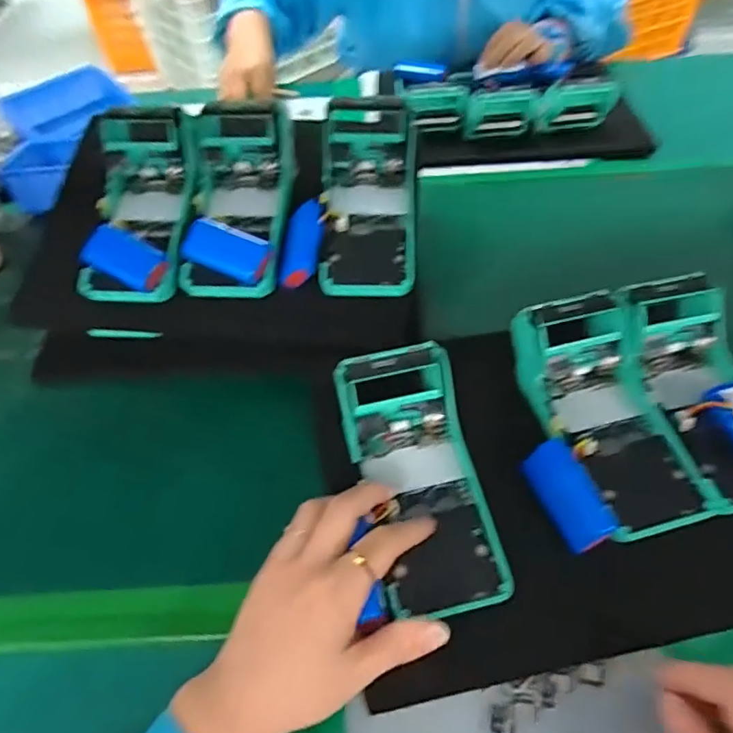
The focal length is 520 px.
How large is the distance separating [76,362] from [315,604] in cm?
33.7

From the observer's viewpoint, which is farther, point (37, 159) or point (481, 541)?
point (37, 159)

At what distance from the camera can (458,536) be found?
334mm

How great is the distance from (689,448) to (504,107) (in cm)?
47.9

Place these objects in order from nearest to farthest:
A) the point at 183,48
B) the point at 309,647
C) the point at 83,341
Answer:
the point at 309,647 → the point at 83,341 → the point at 183,48

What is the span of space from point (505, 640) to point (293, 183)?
40.8 cm

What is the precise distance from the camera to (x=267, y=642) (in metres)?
0.275

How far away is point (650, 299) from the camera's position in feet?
1.272

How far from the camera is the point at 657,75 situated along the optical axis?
1414mm

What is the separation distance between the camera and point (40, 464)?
0.464 m

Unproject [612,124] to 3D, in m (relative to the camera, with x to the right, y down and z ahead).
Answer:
(0.311, -0.306, 0.665)

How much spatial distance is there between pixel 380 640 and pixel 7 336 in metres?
0.428

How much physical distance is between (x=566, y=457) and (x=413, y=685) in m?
0.171

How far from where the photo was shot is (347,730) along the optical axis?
302 mm

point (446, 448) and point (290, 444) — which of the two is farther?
point (290, 444)

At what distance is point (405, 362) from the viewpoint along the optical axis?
35.9 centimetres

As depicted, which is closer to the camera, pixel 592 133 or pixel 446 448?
pixel 446 448

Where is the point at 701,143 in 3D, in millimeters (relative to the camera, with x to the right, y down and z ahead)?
(895, -596, 1409)

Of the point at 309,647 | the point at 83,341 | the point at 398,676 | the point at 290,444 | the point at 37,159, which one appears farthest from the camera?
the point at 37,159

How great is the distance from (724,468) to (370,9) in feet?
2.543

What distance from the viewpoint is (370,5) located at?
78.0 centimetres

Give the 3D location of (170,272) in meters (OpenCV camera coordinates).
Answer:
(-0.163, -0.078, 0.437)

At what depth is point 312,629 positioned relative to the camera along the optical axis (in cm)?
27.7
